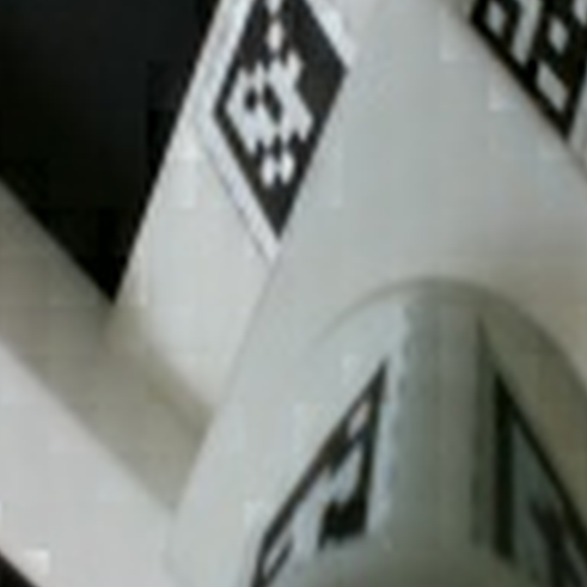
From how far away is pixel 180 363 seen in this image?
18.1 cm

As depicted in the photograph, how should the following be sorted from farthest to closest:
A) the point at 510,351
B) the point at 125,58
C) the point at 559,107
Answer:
1. the point at 125,58
2. the point at 559,107
3. the point at 510,351

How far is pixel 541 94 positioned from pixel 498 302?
46 mm

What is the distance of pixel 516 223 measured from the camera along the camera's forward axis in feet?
0.39

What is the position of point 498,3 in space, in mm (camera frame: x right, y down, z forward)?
(33, -26, 156)

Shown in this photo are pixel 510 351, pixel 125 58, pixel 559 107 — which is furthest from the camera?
pixel 125 58

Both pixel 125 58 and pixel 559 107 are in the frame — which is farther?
pixel 125 58

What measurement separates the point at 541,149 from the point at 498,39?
0.134 feet

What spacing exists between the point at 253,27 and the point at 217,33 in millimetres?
10

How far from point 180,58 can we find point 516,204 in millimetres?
82

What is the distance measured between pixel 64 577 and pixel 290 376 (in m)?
0.06

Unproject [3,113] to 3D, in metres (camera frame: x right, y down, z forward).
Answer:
(-0.055, -0.019, 0.186)

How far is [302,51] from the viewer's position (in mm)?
161

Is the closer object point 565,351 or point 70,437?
point 565,351

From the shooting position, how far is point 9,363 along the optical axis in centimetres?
16.3

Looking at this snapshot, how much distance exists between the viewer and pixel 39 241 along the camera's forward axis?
0.615ft

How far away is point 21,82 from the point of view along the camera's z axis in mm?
185

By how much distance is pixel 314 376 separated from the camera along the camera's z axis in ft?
0.39

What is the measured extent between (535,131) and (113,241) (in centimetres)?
9.8

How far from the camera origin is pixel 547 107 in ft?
0.51

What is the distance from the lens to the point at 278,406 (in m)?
0.12

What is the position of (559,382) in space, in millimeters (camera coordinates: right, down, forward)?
(30, 6, 109)
